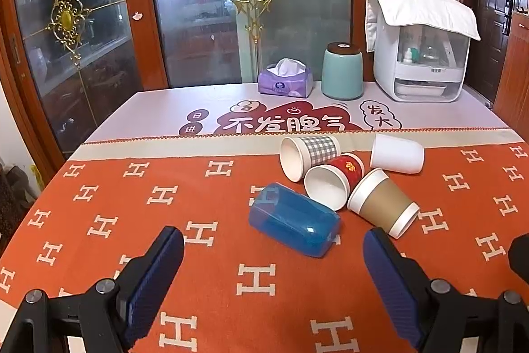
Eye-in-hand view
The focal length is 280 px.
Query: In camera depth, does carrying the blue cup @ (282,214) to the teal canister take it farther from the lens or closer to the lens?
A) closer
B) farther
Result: B
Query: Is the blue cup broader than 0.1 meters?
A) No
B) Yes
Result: A
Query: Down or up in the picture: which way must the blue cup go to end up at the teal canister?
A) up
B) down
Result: A
